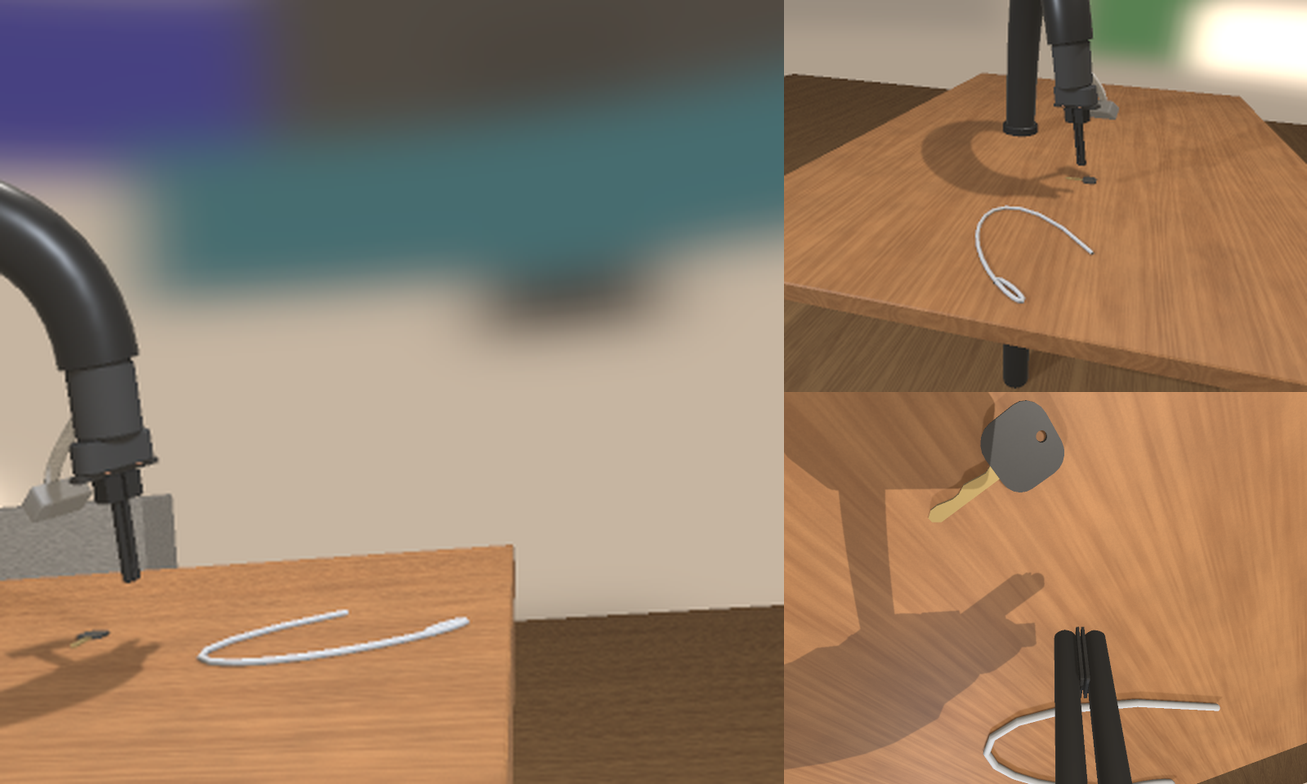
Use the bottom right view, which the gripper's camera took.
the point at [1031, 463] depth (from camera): 11.0 centimeters
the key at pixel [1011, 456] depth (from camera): 10.8 centimeters
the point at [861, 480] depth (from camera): 10.9 centimeters
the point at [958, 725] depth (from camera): 20.4 centimeters
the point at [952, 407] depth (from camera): 10.0 centimeters
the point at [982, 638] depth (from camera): 16.2 centimeters
